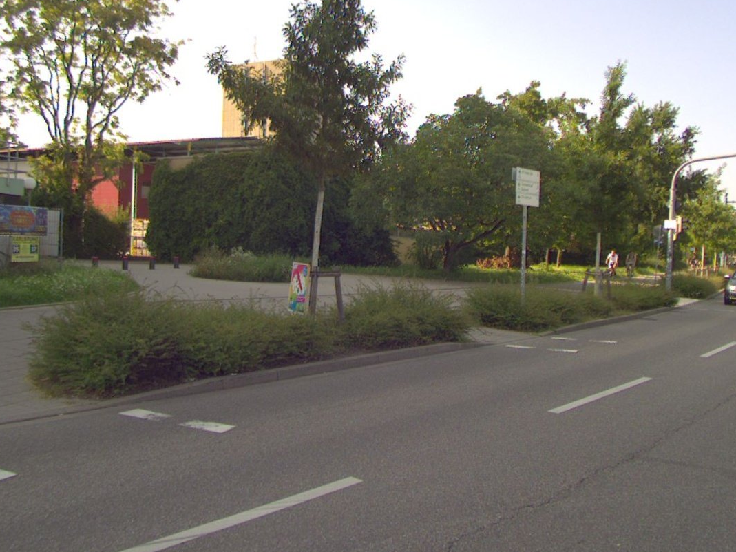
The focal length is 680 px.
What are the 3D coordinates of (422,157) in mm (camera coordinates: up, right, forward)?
(4858, 2280, 29497)

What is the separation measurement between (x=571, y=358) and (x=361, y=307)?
3.22 meters

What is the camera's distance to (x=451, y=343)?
37.4 feet

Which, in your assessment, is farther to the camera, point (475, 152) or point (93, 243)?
point (93, 243)

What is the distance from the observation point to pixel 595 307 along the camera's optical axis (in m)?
17.9

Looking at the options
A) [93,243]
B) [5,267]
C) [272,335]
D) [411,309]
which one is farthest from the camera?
[93,243]

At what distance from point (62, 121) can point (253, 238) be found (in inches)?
627

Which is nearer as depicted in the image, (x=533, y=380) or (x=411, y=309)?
(x=533, y=380)

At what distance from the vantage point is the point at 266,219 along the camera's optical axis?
110 ft

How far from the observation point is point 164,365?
7453 mm

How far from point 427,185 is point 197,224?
540 inches

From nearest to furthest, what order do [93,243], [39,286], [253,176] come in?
[39,286] < [253,176] < [93,243]

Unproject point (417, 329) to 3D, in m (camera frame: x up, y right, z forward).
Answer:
(-0.81, 0.77, 10.95)

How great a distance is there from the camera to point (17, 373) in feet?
24.5

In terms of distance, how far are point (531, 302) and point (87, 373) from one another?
10444 millimetres

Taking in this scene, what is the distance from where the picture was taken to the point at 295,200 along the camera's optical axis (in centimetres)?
3375

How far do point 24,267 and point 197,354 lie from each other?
10640 mm

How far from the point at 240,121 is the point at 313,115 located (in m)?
0.97

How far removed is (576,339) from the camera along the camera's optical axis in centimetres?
1324

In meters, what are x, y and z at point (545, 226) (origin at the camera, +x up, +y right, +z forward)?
(1.87, 6.93, 27.79)

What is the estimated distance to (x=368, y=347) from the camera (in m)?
10.2

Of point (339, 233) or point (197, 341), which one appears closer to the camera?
point (197, 341)

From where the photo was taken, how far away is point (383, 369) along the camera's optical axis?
29.8 feet
